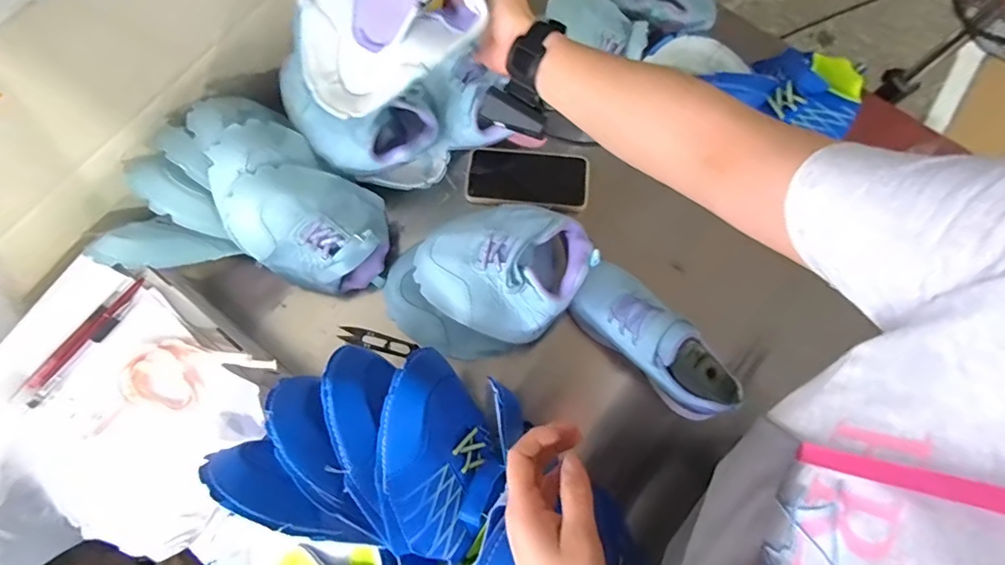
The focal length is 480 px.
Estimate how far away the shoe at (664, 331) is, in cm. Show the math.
Edges: (586, 274), (736, 407)
Physical size parallel to the image plane ≈ 22.4 cm
Size in pixels = √((736 - 586)² + (407 - 274)²) = 200 px
Depth = focal length × physical size / size in pixels = 480 × 22.4 / 200 = 53.8 cm
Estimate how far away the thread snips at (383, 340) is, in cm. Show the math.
Edges: (339, 327), (417, 349)
Physical size parallel to the image plane ≈ 10.1 cm
Size in pixels = √((417 - 339)² + (349 - 327)²) = 81 px
Depth = focal length × physical size / size in pixels = 480 × 10.1 / 81 = 59.9 cm
